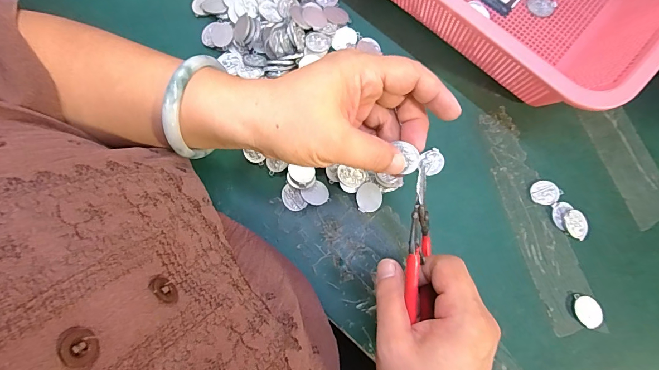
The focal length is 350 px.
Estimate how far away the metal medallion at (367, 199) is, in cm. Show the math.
Edge pixels: (369, 181), (369, 212)
Actual span ≈ 2.7 cm
Span in pixels = 212 − 181 = 31 px
Depth = focal length × actual span / span in pixels = 350 × 2.7 / 31 = 30.5 cm
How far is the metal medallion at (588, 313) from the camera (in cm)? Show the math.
Edge pixels: (577, 293), (598, 327)
Actual span ≈ 3.3 cm
Span in pixels = √((598 − 577)² + (327 − 293)²) = 40 px
Depth = focal length × actual span / span in pixels = 350 × 3.3 / 40 = 28.9 cm
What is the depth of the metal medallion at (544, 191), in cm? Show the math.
Edge pixels: (529, 193), (563, 193)
Actual span ≈ 3.0 cm
Span in pixels = 563 − 529 = 34 px
Depth = focal length × actual span / span in pixels = 350 × 3.0 / 34 = 30.9 cm
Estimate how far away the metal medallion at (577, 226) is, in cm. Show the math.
Edge pixels: (578, 210), (578, 240)
Actual span ≈ 2.6 cm
Span in pixels = 240 − 210 = 30 px
Depth = focal length × actual span / span in pixels = 350 × 2.6 / 30 = 30.3 cm
